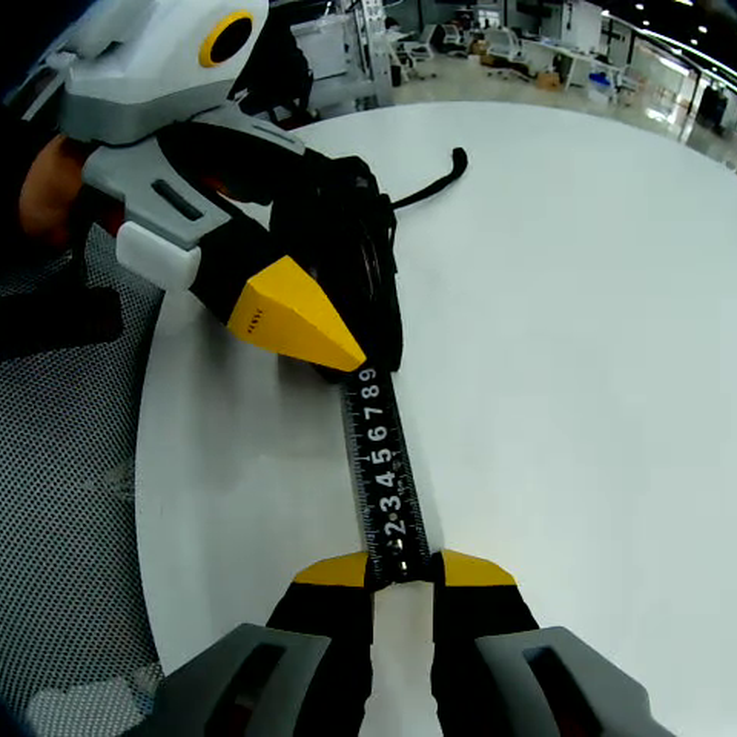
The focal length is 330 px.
**I want to know how far the tape measure at column 392, row 522 is from the camera. (Unit: cm) Leave out the unit.**
11.1

**What's the actual width across the tape measure at column 392, row 522, in cm? Leave out the unit.**
2.1

